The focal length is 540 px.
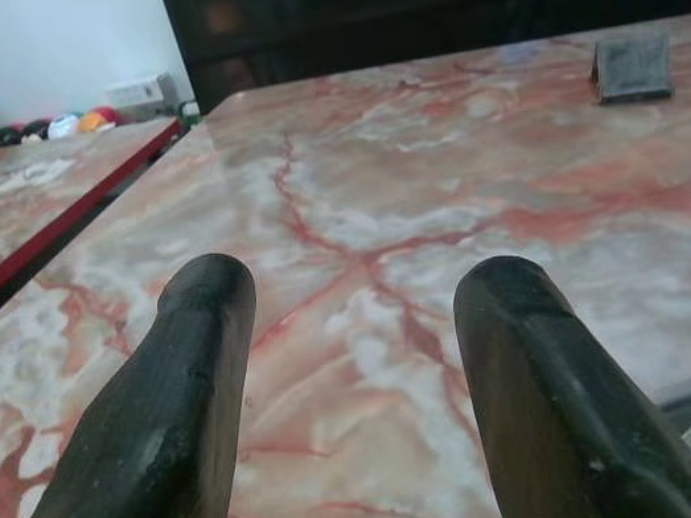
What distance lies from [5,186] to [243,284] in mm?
814

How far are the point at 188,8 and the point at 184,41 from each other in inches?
2.77

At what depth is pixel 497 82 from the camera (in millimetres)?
636

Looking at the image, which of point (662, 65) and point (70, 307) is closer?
point (70, 307)

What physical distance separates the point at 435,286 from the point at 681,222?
0.513 feet

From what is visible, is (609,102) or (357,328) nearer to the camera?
(357,328)

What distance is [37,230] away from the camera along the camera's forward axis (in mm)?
576

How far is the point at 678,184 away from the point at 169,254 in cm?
37.9

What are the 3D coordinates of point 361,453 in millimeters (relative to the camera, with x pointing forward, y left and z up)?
(236, -6, -87)

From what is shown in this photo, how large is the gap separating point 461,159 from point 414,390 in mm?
267

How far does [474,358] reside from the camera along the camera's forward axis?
100mm

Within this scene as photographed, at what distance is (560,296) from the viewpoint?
9.1 cm

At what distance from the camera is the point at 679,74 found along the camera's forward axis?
0.541m

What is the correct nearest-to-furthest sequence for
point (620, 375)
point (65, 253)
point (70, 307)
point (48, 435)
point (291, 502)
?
point (620, 375), point (291, 502), point (48, 435), point (70, 307), point (65, 253)

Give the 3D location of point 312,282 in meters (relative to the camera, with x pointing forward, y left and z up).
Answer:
(0.355, 0.023, -0.016)

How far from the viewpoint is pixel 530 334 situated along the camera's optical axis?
0.259ft

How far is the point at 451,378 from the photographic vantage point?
10.35 inches

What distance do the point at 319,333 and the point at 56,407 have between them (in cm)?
15.9

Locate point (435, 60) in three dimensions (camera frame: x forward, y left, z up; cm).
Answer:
(78.7, -13.1, 29.3)

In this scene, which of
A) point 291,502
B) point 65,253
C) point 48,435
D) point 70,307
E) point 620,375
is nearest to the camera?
point 620,375

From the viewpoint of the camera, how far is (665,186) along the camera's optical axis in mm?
371

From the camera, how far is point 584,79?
0.582 metres

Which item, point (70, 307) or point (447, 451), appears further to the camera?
point (70, 307)
